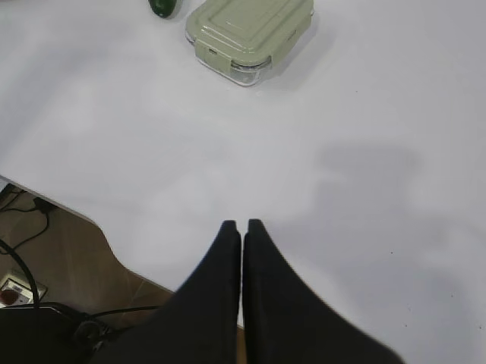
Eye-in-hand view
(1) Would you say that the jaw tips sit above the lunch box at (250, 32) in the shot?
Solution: No.
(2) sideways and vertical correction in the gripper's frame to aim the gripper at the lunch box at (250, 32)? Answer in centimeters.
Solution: Right by 1.6 cm / up by 4.2 cm.
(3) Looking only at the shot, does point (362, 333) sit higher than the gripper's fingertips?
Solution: No.
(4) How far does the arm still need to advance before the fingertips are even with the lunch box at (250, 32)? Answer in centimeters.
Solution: Approximately 30.5 cm.
